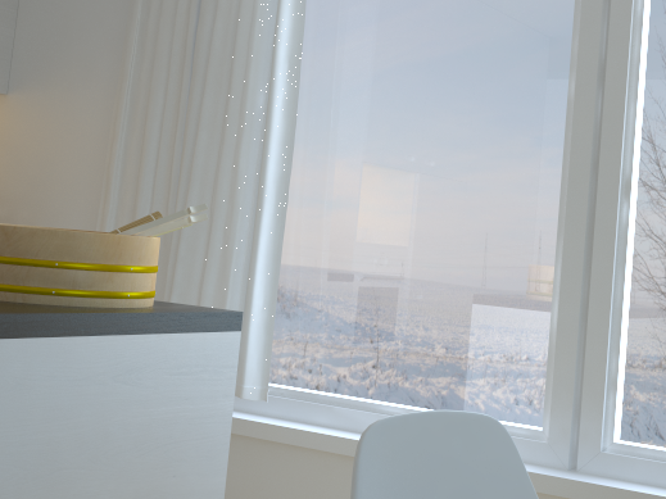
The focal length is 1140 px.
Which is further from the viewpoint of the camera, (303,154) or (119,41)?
(119,41)

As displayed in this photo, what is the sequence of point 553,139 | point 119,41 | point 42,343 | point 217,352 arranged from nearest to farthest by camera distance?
1. point 42,343
2. point 217,352
3. point 553,139
4. point 119,41

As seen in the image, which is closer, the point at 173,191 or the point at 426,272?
the point at 426,272

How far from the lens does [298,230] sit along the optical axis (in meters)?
3.69

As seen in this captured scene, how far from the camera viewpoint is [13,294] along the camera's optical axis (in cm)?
215

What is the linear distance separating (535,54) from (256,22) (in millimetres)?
917

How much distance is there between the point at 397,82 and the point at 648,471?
1.38 meters

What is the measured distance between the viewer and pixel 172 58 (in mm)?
3802

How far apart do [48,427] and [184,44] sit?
2.05m

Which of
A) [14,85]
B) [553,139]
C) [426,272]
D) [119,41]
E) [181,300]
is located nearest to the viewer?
[553,139]

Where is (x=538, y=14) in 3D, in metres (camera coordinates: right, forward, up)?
(0.60, 3.25, 0.69)

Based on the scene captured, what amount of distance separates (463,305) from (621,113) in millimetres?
736

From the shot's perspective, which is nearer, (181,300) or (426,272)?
(426,272)

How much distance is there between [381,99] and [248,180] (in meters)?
0.49

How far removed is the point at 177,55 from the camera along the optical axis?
3804 mm

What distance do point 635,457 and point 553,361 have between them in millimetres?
341

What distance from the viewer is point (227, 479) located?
3.68 meters

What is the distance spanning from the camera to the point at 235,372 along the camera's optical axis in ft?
7.81

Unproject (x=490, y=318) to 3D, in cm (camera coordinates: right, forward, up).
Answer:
(46, 330, -20)

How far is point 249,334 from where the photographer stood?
11.6 feet

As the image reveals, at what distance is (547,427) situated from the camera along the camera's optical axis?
10.4 ft

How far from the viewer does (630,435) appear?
306 cm

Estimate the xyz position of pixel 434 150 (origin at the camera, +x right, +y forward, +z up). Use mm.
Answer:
(307, 3428, 299)
